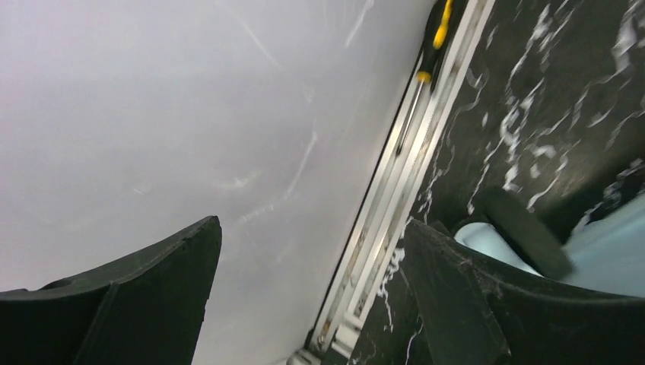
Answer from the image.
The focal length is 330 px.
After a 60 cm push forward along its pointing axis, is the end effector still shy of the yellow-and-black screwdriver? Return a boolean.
false
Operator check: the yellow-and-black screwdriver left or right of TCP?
right
